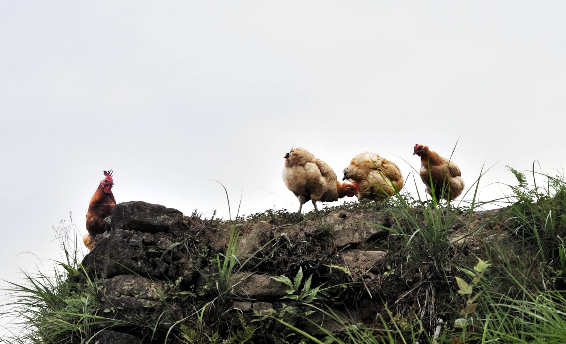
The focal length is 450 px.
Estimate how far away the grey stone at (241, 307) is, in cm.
484.4
